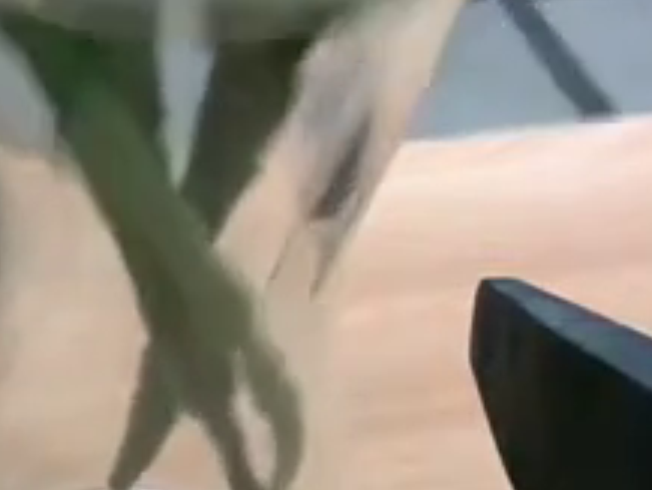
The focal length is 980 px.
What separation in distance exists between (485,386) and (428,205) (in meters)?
0.119

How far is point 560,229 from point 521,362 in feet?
0.438

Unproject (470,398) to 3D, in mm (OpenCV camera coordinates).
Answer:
(26, 29, 201)

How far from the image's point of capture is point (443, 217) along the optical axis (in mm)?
231

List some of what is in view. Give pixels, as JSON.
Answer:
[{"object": "clear glass vase", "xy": [154, 208]}]

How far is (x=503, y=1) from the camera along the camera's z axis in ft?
6.772

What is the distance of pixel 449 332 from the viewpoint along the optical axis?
210 millimetres

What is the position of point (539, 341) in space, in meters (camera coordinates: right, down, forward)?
(0.020, 0.009, 0.103)

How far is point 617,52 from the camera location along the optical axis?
199.5 centimetres

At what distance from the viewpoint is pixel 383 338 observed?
0.206 m

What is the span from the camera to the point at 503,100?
186.8 centimetres

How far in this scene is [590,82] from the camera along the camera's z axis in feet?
6.291

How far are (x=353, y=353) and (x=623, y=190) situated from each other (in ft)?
0.277

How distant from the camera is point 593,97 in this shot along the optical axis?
74.51 inches
